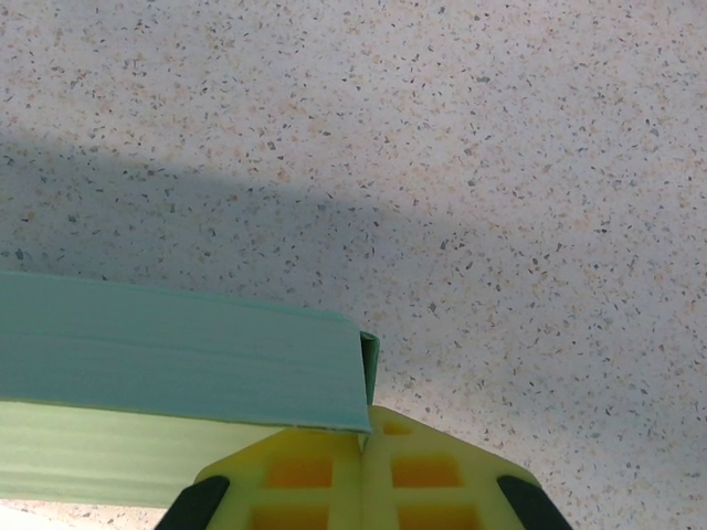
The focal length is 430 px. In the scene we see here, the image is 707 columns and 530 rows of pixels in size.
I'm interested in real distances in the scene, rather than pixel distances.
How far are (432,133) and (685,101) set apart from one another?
0.153 meters

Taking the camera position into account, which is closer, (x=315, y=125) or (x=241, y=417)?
(x=241, y=417)

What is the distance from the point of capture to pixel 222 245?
0.203m

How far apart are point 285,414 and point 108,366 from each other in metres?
0.032

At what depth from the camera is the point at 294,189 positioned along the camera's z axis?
212mm

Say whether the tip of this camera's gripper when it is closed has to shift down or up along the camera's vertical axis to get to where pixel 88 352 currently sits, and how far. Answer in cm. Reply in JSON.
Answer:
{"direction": "up", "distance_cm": 2.0}

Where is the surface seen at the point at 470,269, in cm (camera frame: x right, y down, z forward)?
(5.7, 0.0, 21.4)

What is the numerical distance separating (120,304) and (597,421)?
8.38 inches

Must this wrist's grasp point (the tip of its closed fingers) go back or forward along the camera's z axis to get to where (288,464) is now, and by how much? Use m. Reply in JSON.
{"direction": "back", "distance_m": 0.021}

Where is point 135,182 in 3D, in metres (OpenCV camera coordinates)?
(-0.104, -0.041, 0.204)

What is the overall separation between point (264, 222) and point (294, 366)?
0.135 metres

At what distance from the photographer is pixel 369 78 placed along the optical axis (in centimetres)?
22.7

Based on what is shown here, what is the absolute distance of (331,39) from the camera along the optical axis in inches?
9.02

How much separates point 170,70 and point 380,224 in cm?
13.1

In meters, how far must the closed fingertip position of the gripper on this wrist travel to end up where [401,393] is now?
0.110

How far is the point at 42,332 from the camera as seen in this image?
0.079 metres

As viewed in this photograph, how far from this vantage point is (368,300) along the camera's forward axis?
205mm

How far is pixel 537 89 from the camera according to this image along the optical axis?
23.7 centimetres

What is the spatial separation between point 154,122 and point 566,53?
22.7 centimetres

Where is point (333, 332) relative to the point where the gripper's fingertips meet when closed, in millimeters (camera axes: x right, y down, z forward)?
(-6, -21, 2)

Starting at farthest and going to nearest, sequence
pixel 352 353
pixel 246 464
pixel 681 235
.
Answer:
1. pixel 681 235
2. pixel 352 353
3. pixel 246 464

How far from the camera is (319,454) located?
72 millimetres

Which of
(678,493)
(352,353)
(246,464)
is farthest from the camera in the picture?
(678,493)

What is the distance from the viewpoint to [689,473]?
0.207m

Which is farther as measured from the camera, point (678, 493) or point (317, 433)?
point (678, 493)

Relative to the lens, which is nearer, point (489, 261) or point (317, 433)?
point (317, 433)

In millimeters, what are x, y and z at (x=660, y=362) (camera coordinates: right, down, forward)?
(154, 47, 215)
